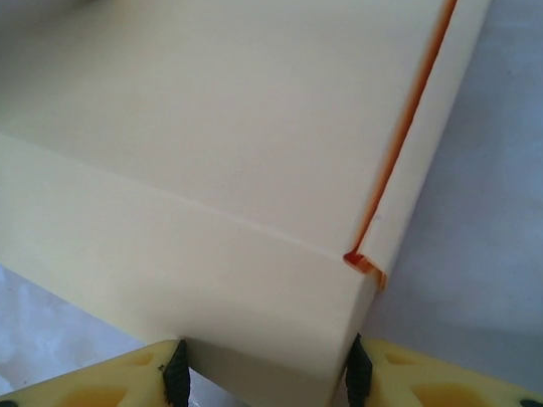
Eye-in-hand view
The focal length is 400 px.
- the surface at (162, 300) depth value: 0.09 m
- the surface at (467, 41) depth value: 0.08 m
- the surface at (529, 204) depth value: 0.10 m
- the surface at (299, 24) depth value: 0.09 m
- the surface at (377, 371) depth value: 0.07 m
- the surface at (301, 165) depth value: 0.08 m
